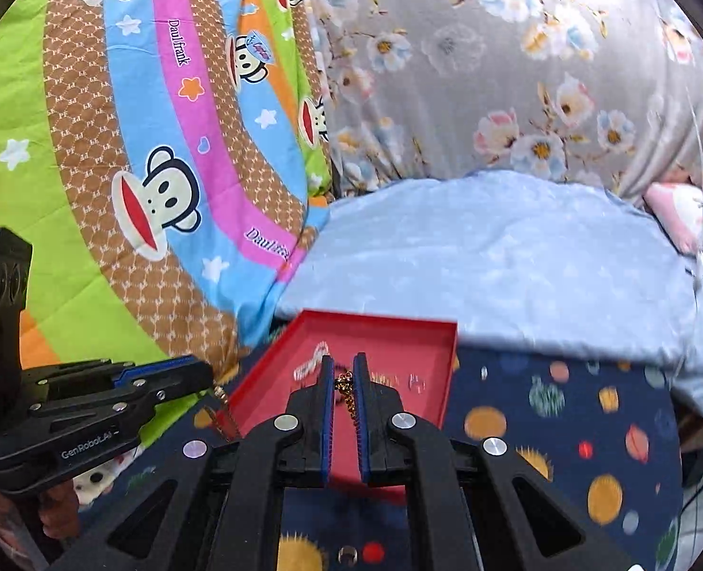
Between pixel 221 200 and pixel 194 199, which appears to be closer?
pixel 194 199

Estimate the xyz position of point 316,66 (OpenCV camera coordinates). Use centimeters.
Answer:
(-11.9, -77.7, 82.8)

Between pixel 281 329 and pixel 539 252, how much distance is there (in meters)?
0.548

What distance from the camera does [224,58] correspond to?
1.823 feet

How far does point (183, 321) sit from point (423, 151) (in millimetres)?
987

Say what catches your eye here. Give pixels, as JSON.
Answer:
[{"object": "small ring", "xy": [347, 554]}, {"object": "gold chain", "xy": [348, 396]}]

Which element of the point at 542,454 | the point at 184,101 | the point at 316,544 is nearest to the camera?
the point at 316,544

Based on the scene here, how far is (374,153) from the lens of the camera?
1.092 m

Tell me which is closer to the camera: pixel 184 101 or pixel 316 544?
pixel 316 544

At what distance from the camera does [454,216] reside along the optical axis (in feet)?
2.533

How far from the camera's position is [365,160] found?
1124 millimetres

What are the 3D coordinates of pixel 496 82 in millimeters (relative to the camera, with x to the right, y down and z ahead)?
(483, -677, 718)

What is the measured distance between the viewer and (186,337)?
41.9cm

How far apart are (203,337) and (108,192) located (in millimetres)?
314

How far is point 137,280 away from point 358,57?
1.011 m

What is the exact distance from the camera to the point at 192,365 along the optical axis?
0.474 feet

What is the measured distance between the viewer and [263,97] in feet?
2.288

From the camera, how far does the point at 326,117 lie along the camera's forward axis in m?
0.927
